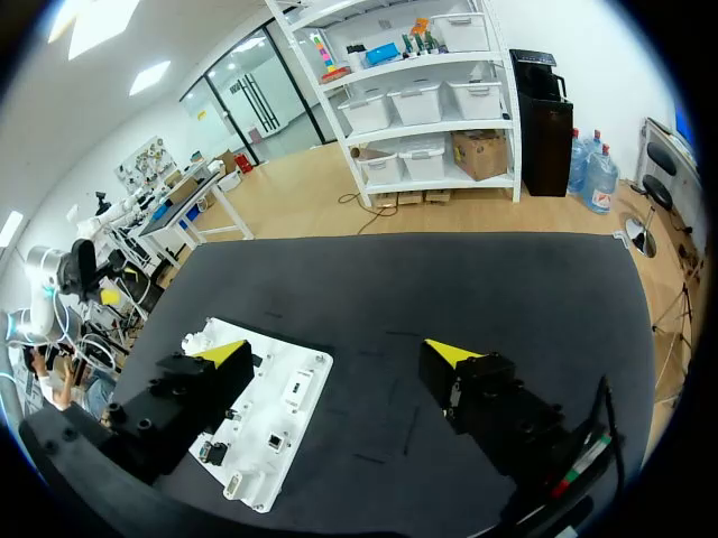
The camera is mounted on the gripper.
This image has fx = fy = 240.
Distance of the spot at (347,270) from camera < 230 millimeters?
no
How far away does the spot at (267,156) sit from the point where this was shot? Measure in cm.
330.1 centimeters
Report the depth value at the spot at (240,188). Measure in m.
3.050 meters
